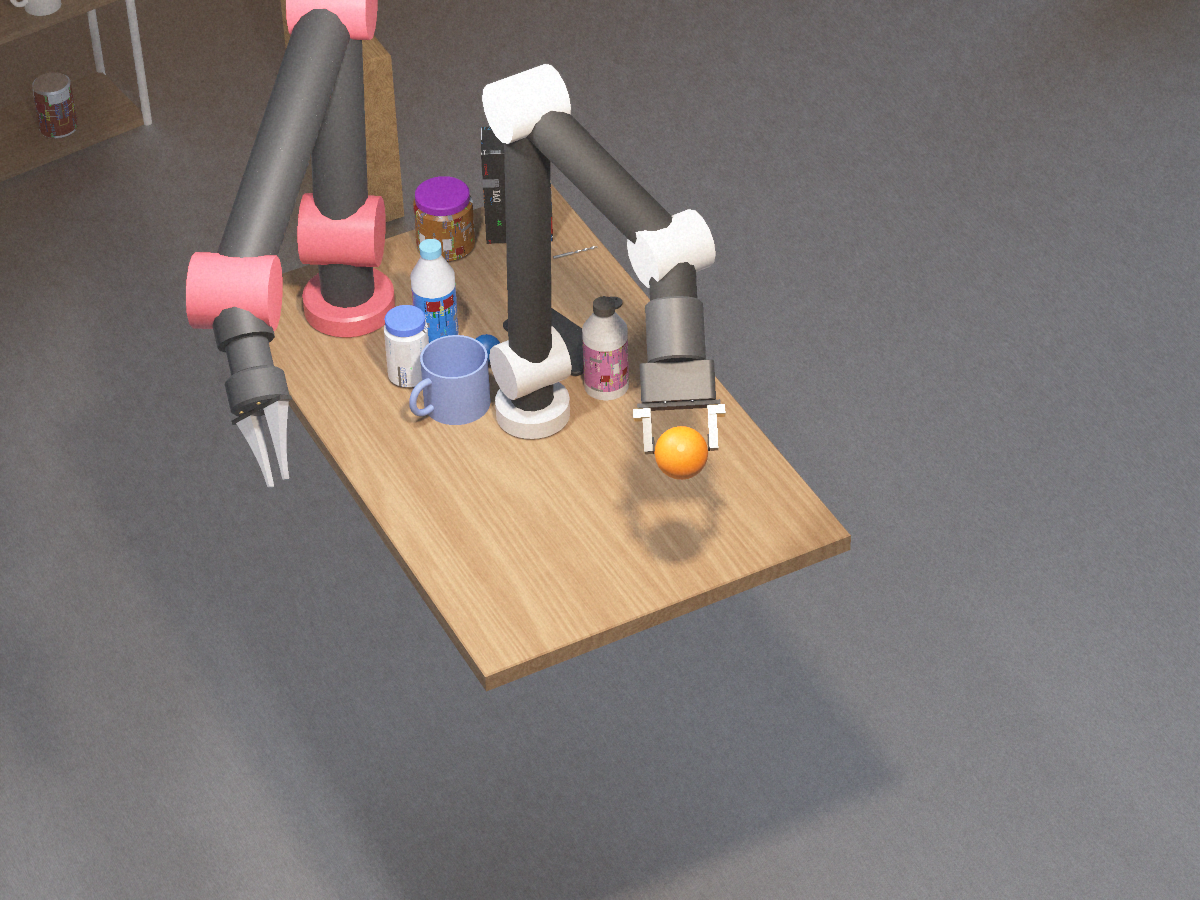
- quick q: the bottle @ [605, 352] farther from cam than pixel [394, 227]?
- No.
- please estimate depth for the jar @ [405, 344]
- 4.40m.
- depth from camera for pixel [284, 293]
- 4.62m.
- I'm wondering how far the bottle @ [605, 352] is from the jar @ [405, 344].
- 0.28m.
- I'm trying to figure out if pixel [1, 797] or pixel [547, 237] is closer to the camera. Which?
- Pixel [547, 237].
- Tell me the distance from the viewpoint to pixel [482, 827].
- 4.92m.
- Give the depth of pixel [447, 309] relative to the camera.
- 4.46m.
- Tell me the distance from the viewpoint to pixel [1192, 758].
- 4.98m.
